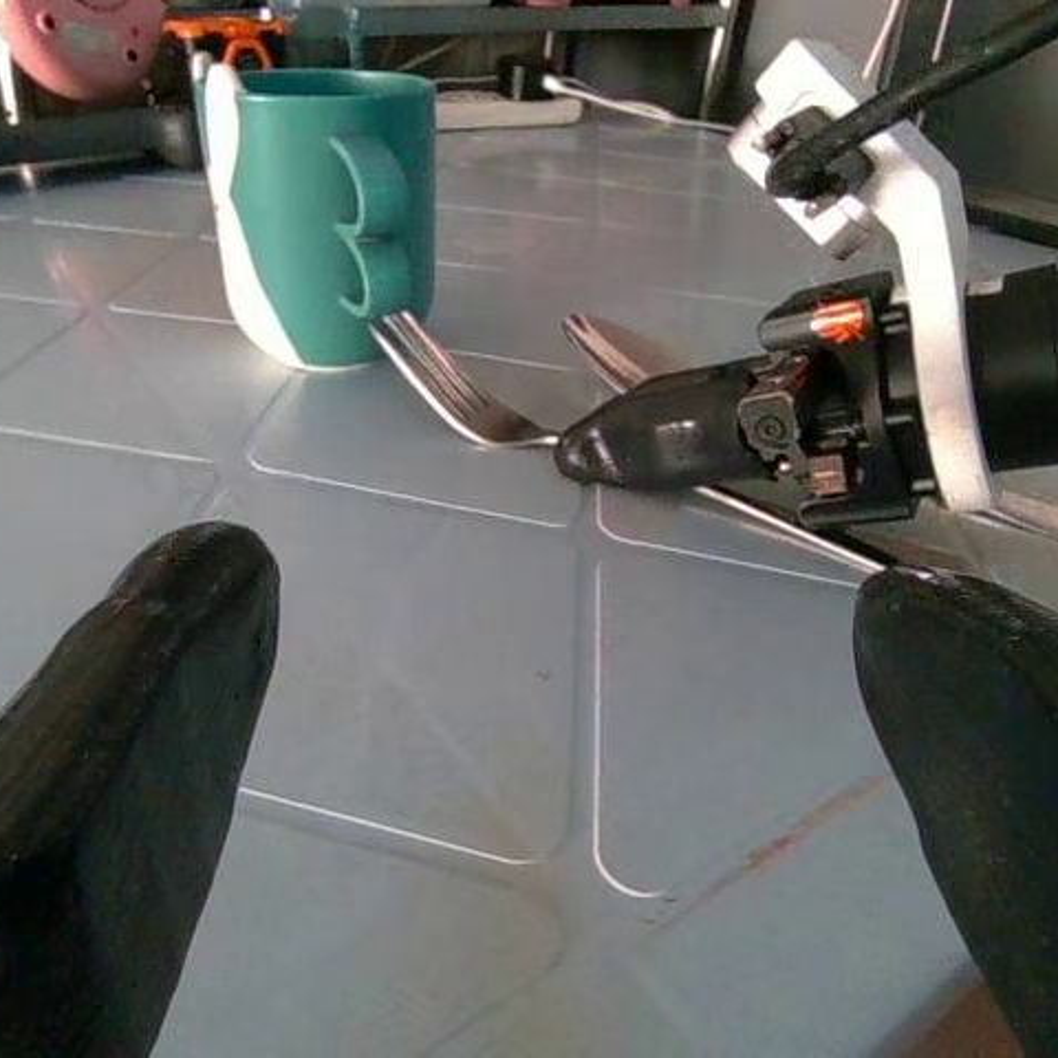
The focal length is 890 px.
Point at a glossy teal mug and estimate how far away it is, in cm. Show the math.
Location: (320, 212)
Opposite edges: (214, 218), (435, 218)
Size in the image = 435 - 214 = 221 px
Actual size: about 7.7 cm
Depth = focal length * actual size / size in the image = 890 * 7.7 / 221 = 31.0 cm
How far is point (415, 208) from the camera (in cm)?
30.2
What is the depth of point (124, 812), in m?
0.063
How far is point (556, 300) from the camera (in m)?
0.404
